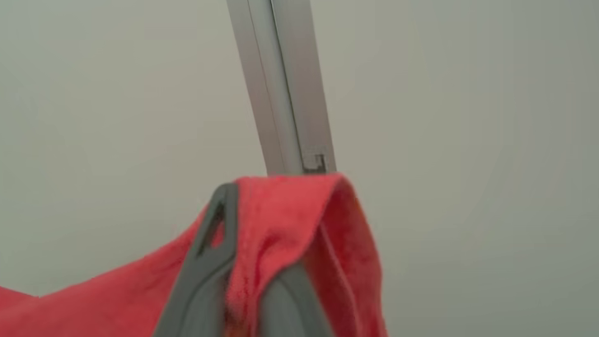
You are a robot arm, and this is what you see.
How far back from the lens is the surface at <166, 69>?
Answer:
about 0.386 meters
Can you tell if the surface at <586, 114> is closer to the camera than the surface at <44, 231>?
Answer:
yes
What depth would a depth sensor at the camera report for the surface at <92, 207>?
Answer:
about 0.461 meters
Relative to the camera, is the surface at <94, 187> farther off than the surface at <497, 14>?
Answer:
yes
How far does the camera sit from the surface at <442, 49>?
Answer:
about 0.350 meters
